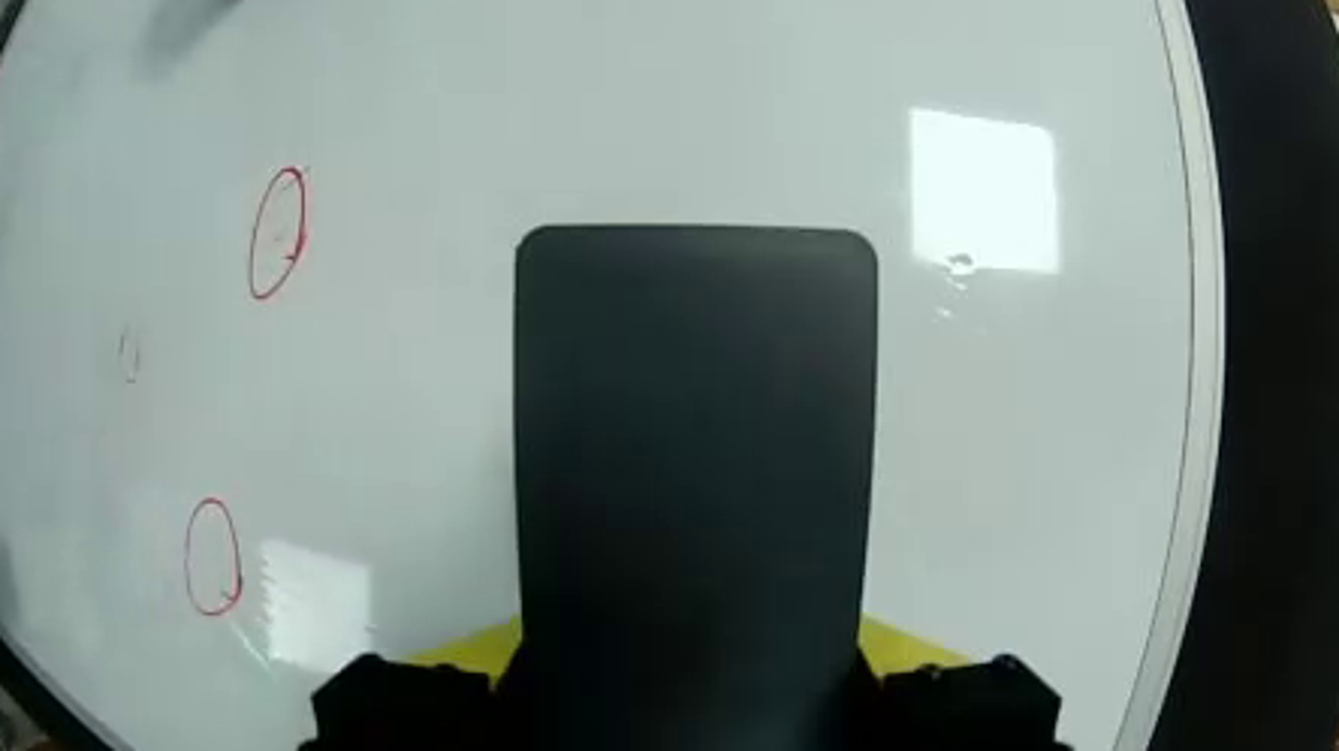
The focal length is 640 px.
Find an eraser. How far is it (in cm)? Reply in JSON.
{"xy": [692, 535], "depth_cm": 8.3}
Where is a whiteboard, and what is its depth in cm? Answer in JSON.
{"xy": [661, 55], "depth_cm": 18.9}
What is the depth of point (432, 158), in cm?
19.8
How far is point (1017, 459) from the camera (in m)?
0.170
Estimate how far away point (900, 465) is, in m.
0.175
